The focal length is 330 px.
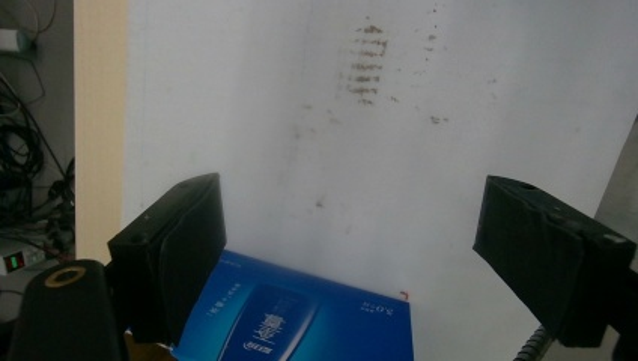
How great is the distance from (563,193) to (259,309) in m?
0.30

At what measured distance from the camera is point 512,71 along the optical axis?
0.29 metres

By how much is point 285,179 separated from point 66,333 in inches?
11.92

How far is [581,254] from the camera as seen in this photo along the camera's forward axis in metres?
0.06

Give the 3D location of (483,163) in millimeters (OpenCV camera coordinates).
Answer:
(158, -16, 309)

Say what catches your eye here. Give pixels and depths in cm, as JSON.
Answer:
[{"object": "blue box", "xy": [301, 319], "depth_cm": 29.2}]

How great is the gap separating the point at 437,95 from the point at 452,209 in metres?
0.11

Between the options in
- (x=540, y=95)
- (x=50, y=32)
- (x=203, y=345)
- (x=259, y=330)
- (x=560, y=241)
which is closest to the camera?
(x=560, y=241)

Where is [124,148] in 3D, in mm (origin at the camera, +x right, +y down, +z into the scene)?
(-231, -38, 386)

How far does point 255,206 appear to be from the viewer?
366 mm

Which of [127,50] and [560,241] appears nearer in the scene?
[560,241]

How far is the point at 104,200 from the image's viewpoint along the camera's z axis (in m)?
0.42

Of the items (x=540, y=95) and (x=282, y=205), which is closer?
(x=540, y=95)

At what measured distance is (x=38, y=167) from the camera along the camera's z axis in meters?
1.23

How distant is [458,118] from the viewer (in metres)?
0.31

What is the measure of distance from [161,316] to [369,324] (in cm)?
27.2

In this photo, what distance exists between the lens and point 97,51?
380 millimetres

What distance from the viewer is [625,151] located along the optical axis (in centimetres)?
29.0
